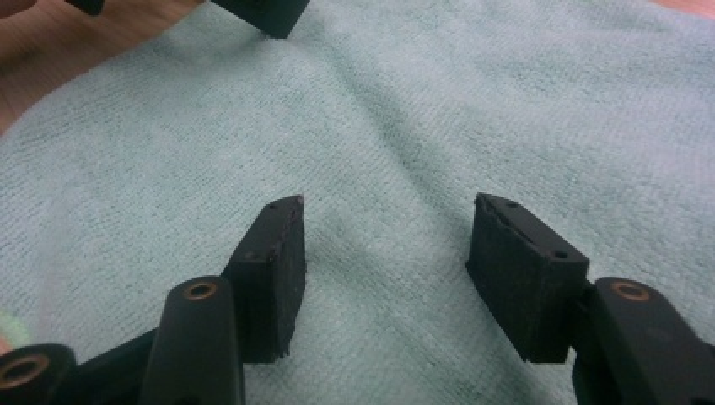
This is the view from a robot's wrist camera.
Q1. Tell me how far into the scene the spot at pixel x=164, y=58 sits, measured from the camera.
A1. approximately 16.5 cm

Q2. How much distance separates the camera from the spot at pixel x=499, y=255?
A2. approximately 8.1 cm

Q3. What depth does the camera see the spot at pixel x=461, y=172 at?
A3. approximately 10.8 cm

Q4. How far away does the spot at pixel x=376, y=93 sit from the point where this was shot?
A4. approximately 14.6 cm

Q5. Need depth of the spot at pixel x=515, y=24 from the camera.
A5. approximately 16.2 cm

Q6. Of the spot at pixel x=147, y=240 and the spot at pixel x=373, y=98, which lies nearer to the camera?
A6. the spot at pixel x=147, y=240

